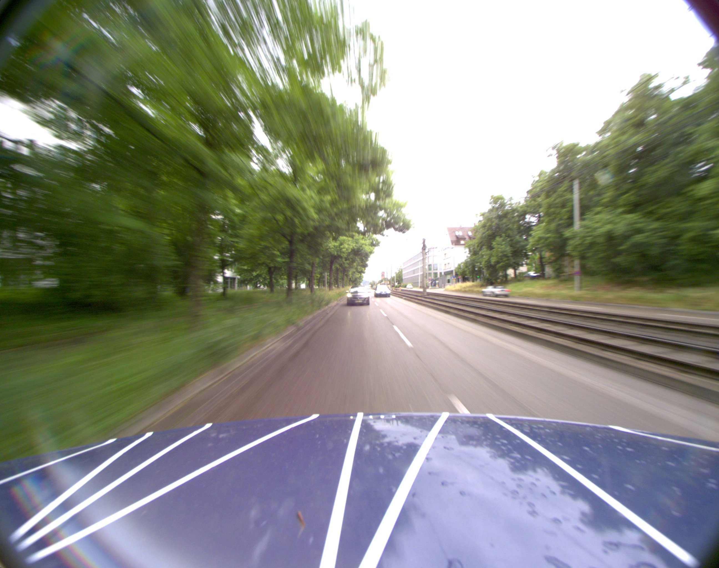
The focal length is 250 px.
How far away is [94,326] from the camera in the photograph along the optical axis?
26.5 feet

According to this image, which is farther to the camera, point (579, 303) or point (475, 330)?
point (579, 303)

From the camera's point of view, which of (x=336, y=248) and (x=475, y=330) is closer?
(x=475, y=330)

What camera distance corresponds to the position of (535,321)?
32.2 ft

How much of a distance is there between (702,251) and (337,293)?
86.2 feet

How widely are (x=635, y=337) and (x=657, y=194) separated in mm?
19022

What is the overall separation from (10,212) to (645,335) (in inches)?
826

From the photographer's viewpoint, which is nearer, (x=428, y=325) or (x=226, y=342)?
(x=226, y=342)

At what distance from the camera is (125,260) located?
33.1ft

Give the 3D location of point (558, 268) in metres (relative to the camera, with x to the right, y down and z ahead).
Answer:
(21.98, -2.00, 28.11)

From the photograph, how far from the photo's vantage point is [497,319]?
11558 millimetres

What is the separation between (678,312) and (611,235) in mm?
6604

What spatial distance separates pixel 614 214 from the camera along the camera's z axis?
21.5 meters

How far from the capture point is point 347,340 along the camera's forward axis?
7.65 m

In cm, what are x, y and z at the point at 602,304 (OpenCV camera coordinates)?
(1802, 135, 1882)

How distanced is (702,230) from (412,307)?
17628 mm

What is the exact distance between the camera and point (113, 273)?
9.54 metres

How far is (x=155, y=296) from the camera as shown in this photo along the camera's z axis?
33.0 feet

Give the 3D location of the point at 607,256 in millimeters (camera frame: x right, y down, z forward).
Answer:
(20354, -2525, 20822)

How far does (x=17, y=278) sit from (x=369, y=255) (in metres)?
23.5

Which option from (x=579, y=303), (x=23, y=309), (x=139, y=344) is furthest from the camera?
(x=579, y=303)

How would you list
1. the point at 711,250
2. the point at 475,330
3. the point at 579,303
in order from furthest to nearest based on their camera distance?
the point at 579,303
the point at 711,250
the point at 475,330

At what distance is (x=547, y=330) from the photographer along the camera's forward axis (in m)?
8.69
